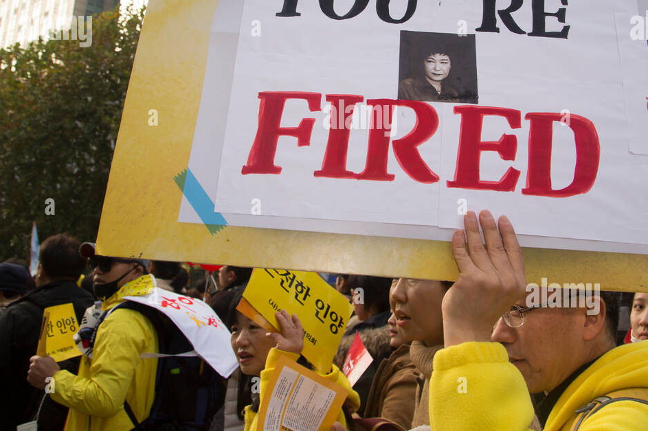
[request] From where this photo was taken, how far away is the yellow placard near 300,303? No need to be exact.
[reply] 1.7 metres
[request] Length of the yellow placard near 300,303? No need to be exact.
[reply] 0.3 metres
